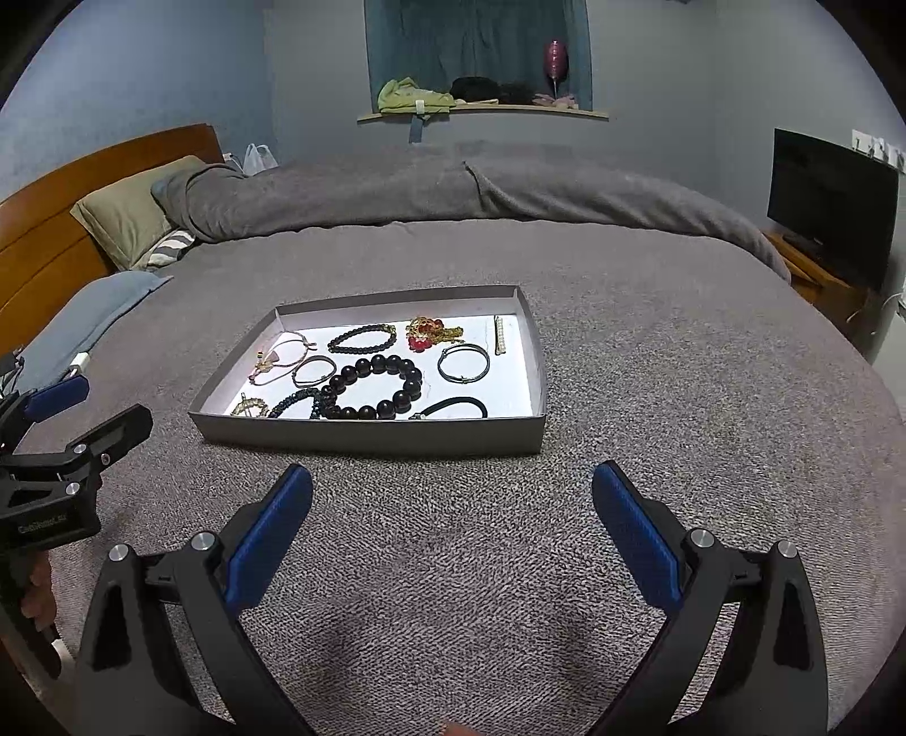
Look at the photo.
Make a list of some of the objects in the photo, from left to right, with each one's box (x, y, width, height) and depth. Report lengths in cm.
gray blanket: [154, 142, 636, 139], 84.7 cm
gray shallow box: [189, 285, 357, 172], 36.0 cm
gold hair clip: [231, 393, 37, 25], 28.9 cm
white plastic bag: [242, 144, 36, 32], 161.2 cm
black bead bracelet: [267, 387, 57, 32], 30.0 cm
black bead bracelet: [319, 354, 103, 66], 27.1 cm
green cloth: [378, 77, 78, 36], 170.5 cm
red gold jewelry: [406, 316, 57, 37], 35.3 cm

